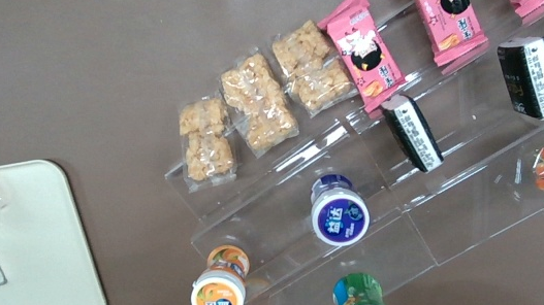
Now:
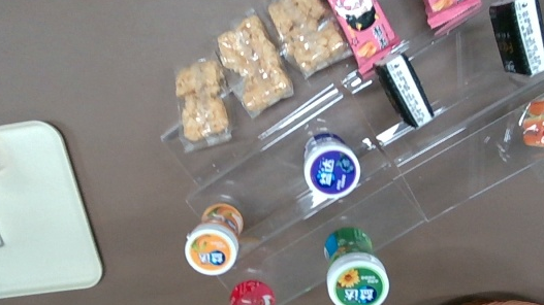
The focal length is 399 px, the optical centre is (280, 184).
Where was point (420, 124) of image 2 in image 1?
[429, 168]
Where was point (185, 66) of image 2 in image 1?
[188, 104]
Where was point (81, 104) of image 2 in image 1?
[84, 142]
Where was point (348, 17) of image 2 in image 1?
[353, 56]
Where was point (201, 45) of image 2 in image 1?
[205, 83]
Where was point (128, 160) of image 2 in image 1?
[132, 197]
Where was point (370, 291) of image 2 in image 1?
out of view
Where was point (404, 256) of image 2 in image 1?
[413, 290]
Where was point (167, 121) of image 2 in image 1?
[171, 158]
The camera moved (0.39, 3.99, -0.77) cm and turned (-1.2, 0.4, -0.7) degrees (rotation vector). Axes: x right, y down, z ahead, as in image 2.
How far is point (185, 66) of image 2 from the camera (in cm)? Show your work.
In image 1: (188, 104)
Lens distortion: small
Without the rotation = (188, 104) rotated by (1.2, -0.4, 0.7) degrees = (186, 94)
Disparity in y = 94 - 66 = 28 px
Pixels from centre = 94 - 184 = -90 px
Depth = (focal length · move down - pixels from centre · move ahead) / disparity = (399 · 3.99 - (-90) · (-0.77)) / 28 = (1592.01 - 69.3) / 28 = 1522.71 / 28 = 54.4 cm
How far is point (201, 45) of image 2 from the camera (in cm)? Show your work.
In image 1: (205, 83)
Lens distortion: small
Without the rotation = (205, 83) rotated by (1.2, -0.4, 0.7) degrees = (203, 73)
Disparity in y = 73 - 45 = 28 px
Pixels from centre = 73 - 184 = -111 px
Depth = (focal length · move down - pixels from centre · move ahead) / disparity = (399 · 3.99 - (-111) · (-0.77)) / 28 = (1592.01 - 85.47) / 28 = 1506.54 / 28 = 53.8 cm
